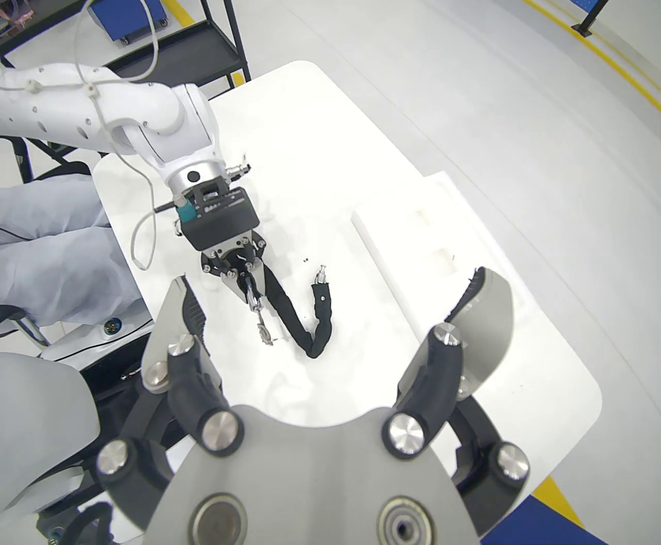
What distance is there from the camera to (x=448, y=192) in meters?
0.470

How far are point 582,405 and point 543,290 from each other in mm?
873

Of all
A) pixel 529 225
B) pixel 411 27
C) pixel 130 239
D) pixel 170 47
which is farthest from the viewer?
pixel 411 27

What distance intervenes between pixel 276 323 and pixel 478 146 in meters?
1.464

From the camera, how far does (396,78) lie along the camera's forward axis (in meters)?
1.429

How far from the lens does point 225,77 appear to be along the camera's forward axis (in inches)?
54.89

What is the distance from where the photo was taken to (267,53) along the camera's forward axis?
1.471 m

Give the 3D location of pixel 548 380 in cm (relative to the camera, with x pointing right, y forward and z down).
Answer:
(40.4, 41.0, 20.9)

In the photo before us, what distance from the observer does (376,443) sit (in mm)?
55

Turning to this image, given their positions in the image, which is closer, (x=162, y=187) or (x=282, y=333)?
(x=282, y=333)

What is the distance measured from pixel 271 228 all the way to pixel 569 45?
2.808m

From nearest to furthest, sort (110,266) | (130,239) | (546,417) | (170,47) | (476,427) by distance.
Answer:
1. (476,427)
2. (546,417)
3. (130,239)
4. (110,266)
5. (170,47)

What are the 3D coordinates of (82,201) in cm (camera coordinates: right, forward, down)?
(-60.1, 58.6, -15.5)

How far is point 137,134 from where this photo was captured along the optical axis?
258 mm

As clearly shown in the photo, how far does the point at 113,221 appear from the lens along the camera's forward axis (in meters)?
0.491

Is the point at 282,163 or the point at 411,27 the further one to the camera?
the point at 411,27

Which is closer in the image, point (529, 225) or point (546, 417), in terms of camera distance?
point (546, 417)

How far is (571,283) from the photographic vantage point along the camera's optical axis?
1.077 metres

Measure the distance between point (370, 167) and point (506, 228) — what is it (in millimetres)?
1009

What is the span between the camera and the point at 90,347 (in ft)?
2.095

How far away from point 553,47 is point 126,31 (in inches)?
116.19

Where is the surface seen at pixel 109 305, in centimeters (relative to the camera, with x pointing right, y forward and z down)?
(-53.5, 59.8, 10.6)

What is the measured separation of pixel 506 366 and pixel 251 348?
45.0cm
